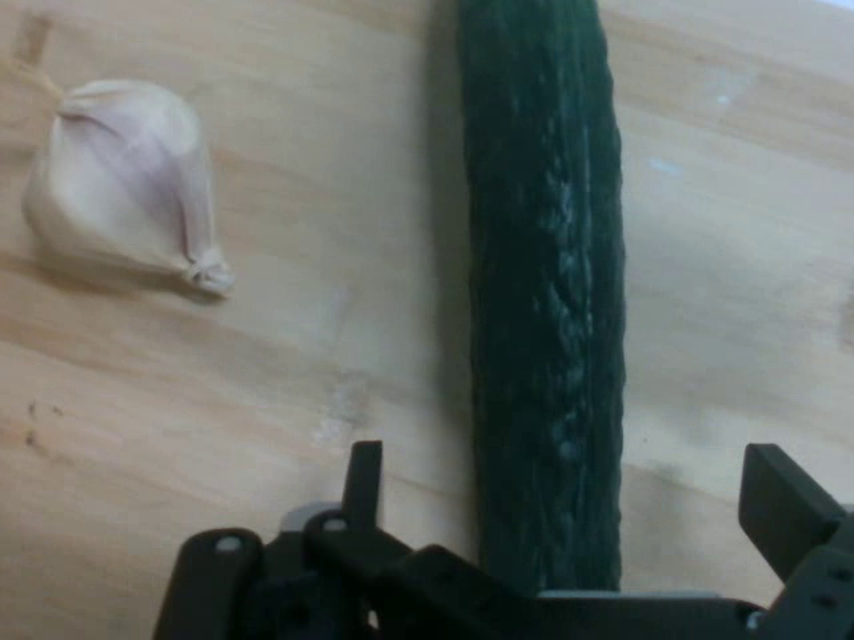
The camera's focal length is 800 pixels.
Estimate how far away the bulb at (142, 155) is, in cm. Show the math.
Physical span ~ 4.8 cm
Endpoints: (122, 270), (155, 84)
Span in pixels = sqrt((155 - 122)**2 + (270 - 84)**2) = 189 px
Depth = focal length * physical span / span in pixels = 800 * 4.8 / 189 = 20.3 cm
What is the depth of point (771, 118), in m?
0.228
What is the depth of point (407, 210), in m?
0.229
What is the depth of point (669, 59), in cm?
22.9
